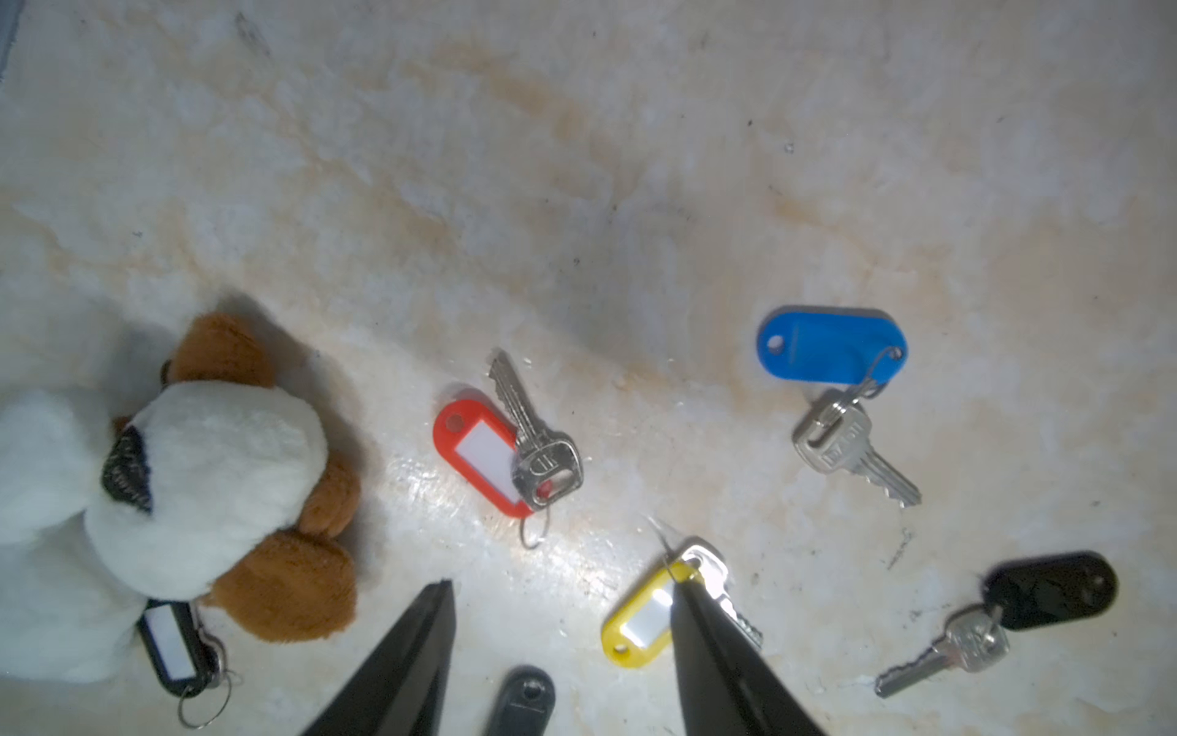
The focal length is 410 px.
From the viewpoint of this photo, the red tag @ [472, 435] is 0.147 m away.
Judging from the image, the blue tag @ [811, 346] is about 0.050 m long.
